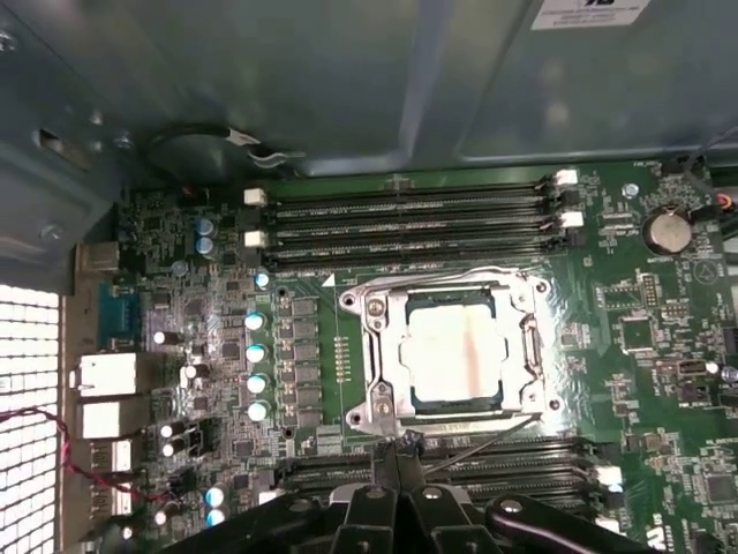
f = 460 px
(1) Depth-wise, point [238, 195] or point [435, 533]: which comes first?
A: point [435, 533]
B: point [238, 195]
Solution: A
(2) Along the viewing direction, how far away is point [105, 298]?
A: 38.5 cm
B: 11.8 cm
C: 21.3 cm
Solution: C
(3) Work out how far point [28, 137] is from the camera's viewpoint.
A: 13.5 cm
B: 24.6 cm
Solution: A
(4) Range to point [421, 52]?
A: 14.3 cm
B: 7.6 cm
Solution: A
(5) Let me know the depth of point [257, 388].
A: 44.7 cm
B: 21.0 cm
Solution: B
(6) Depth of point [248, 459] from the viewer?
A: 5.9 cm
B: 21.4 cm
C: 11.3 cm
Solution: B
